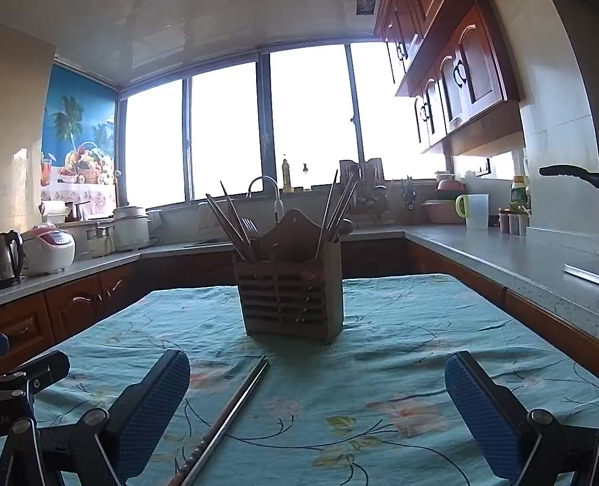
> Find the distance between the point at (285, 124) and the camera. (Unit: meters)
around 2.12 metres
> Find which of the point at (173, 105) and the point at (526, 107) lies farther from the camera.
the point at (173, 105)
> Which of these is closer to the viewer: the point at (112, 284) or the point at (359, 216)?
the point at (112, 284)
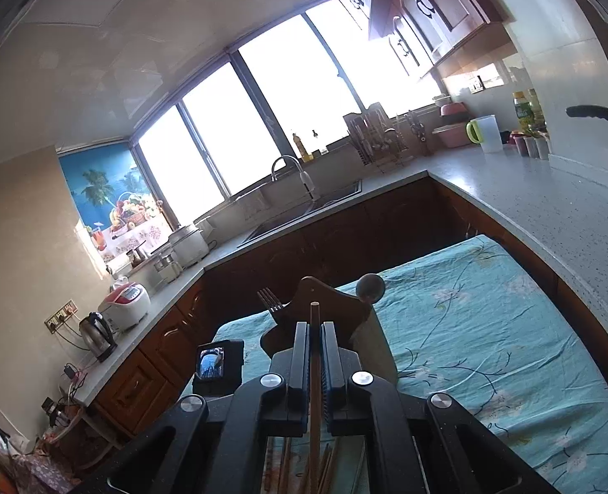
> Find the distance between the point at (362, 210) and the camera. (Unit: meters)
around 1.22 metres
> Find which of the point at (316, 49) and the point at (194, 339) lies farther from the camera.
the point at (316, 49)
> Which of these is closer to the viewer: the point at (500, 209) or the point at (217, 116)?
the point at (500, 209)
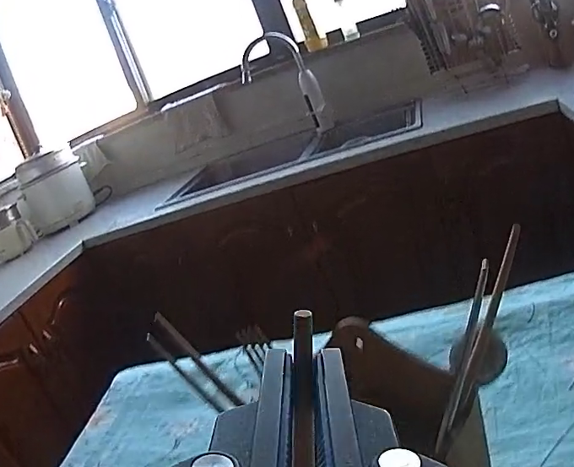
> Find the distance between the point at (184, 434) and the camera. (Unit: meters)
around 0.56 metres
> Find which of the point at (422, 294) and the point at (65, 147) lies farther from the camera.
the point at (65, 147)
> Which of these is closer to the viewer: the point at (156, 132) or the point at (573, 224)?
the point at (573, 224)
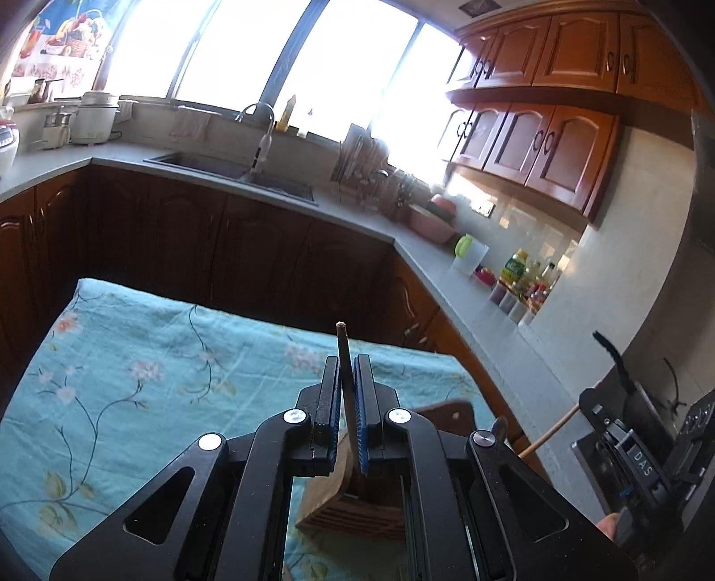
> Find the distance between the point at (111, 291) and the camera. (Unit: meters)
around 0.33 metres
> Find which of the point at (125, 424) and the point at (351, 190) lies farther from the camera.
the point at (351, 190)
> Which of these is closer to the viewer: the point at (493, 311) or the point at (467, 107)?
the point at (493, 311)
